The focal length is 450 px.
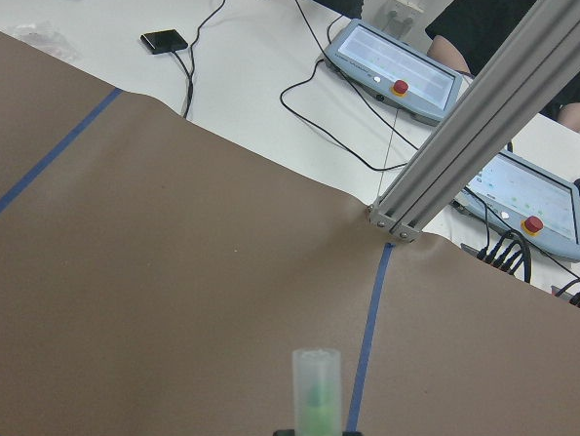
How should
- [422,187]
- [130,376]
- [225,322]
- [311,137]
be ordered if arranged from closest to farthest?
[130,376]
[225,322]
[422,187]
[311,137]

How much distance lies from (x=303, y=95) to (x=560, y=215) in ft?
1.810

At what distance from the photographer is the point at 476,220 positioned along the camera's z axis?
82.9cm

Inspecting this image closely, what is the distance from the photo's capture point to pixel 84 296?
0.421 m

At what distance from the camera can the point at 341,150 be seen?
2.726 feet

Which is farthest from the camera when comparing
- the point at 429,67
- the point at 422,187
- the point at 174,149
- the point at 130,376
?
the point at 429,67

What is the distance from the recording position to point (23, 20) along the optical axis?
75.2cm

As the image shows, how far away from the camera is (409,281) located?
1.826 feet

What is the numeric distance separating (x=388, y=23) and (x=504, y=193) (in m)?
1.692

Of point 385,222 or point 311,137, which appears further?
point 311,137

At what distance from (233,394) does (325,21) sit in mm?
926

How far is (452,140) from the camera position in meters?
0.472

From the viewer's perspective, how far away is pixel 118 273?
44.4 centimetres

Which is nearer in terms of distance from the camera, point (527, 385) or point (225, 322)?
point (225, 322)

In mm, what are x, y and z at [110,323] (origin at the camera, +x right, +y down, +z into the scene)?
(-164, 97, 414)

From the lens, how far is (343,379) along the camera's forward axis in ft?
1.494

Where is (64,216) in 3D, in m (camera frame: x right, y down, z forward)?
(-0.230, -0.002, 0.461)

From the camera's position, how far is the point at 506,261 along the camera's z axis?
73.0 cm

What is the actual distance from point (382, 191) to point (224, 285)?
0.415 meters

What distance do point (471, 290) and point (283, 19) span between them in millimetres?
746

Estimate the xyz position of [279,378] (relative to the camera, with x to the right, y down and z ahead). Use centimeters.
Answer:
(-1.0, 15.4, 43.5)

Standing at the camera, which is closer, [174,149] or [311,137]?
[174,149]

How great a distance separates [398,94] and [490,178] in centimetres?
25.3
